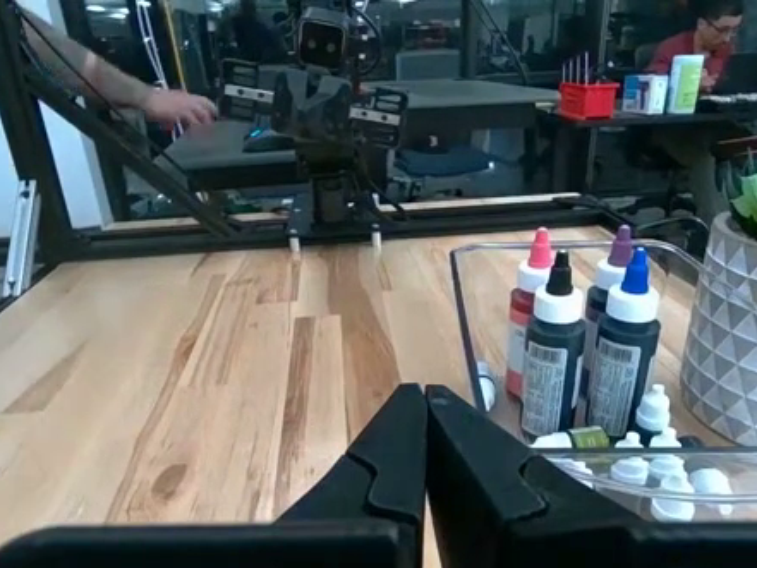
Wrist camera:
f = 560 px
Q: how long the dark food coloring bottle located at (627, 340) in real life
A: 0.113 metres
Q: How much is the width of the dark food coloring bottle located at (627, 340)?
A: 0.034 metres
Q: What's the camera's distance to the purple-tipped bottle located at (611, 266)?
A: 0.360 metres
